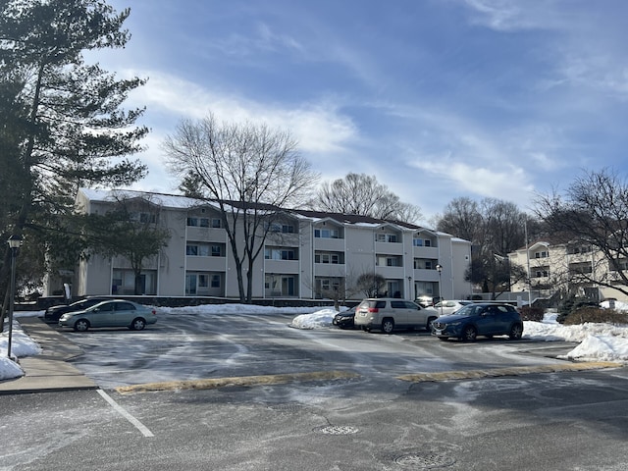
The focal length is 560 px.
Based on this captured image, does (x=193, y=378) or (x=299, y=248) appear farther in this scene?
(x=299, y=248)

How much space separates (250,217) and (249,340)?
1259 inches

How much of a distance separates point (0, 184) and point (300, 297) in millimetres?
38280

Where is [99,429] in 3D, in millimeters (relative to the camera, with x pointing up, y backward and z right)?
(-2613, -7578, -2891)

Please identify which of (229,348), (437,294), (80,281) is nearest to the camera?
(229,348)

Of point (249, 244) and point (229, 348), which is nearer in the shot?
point (229, 348)

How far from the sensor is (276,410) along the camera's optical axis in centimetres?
885

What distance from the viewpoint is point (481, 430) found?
7520 mm

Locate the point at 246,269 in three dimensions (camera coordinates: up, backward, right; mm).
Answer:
(-3243, -53844, -6439)

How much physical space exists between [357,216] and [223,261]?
19.9 metres

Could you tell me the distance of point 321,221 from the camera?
57188 mm

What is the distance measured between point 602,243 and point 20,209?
1003 inches

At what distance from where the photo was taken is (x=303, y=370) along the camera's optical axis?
13.3m

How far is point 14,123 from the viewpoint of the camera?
19.2m

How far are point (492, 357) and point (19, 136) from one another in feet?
57.8

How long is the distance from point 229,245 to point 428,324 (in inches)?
1176

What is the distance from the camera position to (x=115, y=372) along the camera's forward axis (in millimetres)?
13109

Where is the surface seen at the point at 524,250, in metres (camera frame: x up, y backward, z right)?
(-1.91, -70.62, 26.45)

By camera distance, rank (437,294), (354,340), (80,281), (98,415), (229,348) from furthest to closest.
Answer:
(437,294) → (80,281) → (354,340) → (229,348) → (98,415)

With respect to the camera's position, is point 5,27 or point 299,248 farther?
point 299,248

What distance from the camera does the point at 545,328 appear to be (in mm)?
24359

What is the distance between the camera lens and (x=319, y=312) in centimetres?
3198

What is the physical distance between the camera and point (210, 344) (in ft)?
63.3
